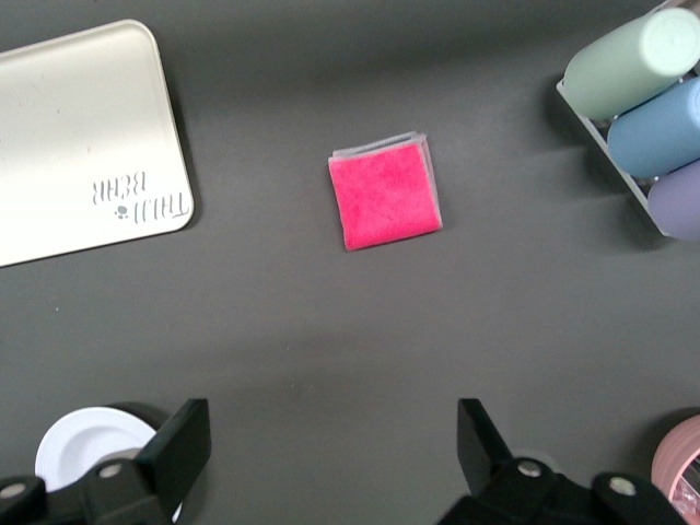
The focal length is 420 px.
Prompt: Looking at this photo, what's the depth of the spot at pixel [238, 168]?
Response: Approx. 0.541 m

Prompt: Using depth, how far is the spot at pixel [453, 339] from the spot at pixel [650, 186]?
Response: Approx. 0.285 m

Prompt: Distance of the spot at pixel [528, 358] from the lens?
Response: Approx. 0.532 m

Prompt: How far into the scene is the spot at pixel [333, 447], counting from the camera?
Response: Approx. 0.579 m

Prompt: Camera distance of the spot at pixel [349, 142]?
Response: Approx. 0.521 m

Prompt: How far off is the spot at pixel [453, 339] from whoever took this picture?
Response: Approx. 0.540 m

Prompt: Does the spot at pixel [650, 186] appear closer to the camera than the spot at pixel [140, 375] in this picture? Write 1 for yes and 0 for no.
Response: 1

